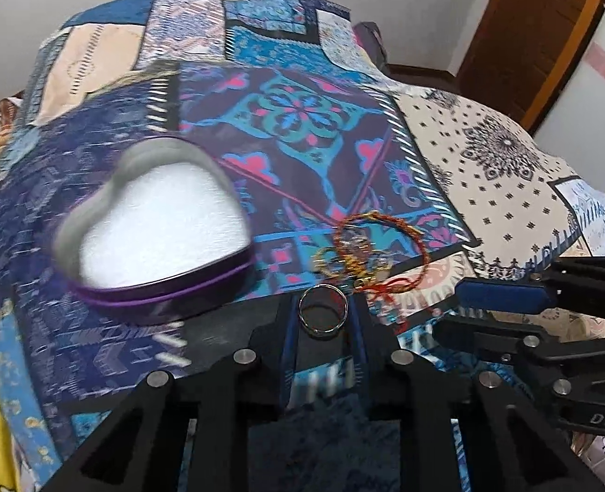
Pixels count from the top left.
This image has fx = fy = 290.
**Is the separation between the surface at (x=515, y=202) and the camera under 40 centimetres?**
yes

**In this picture, how far from the camera is the surface at (x=333, y=392)? (in centimetres)**
11.6 centimetres

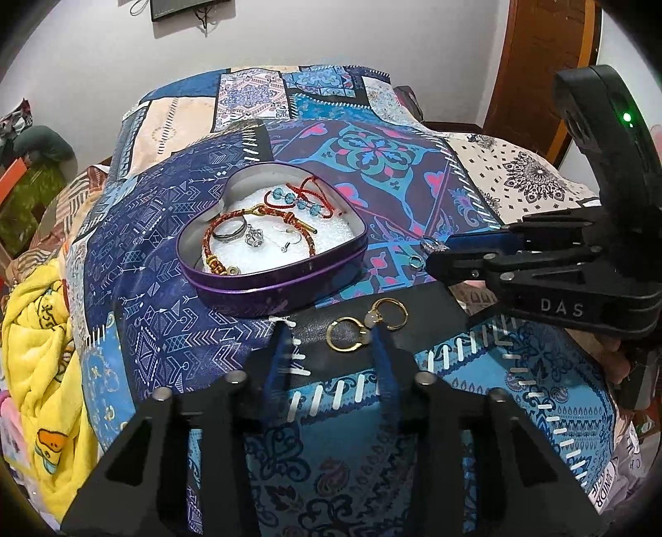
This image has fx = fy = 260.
**Is the separation between the surface at (x=353, y=284) and the camera under 8.8 centimetres?**
no

**In this picture, how far from the camera is the surface at (x=317, y=434)? (in centimetres)**
8.7 centimetres

